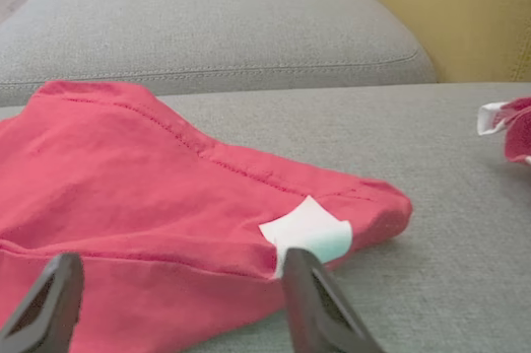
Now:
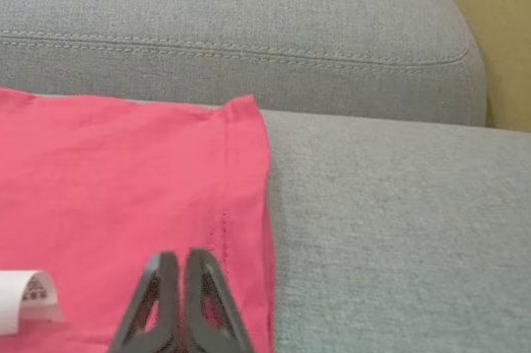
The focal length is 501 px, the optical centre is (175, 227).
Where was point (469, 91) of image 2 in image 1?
[423, 77]
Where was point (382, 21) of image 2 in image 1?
[353, 38]
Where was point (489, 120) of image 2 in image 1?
hidden
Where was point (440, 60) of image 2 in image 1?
[397, 58]
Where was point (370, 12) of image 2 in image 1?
[344, 34]
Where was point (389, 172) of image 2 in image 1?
[373, 99]
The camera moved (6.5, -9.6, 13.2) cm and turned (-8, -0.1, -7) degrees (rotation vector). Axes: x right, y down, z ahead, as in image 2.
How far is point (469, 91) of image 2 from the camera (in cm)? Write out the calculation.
Same point in image 1: (423, 77)
Lens distortion: small
With the camera's turn undone = (423, 77) rotated by (8, 0.1, 7) degrees = (458, 31)
Shift in y = 31 - 91 = -60 px
Pixels from centre = 31 - 227 = -196 px
Depth = (focal length * move down - pixels from centre * move ahead) / shift = (501 * (-9.6) - (-196) * 13.2) / (-60) = (-4809.6 - (-2587.2)) / (-60) = -2222.4 / (-60) = 37.0 cm
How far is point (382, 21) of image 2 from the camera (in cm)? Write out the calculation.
Same point in image 1: (353, 38)
Lens distortion: small
With the camera's turn undone = (353, 38) rotated by (8, 0.1, 7) degrees = (393, -21)
Shift in y = -21 - 21 = -42 px
Pixels from centre = -21 - 227 = -248 px
Depth = (focal length * move down - pixels from centre * move ahead) / shift = (501 * (-9.6) - (-248) * 13.2) / (-42) = (-4809.6 - (-3273.6)) / (-42) = -1536 / (-42) = 36.6 cm
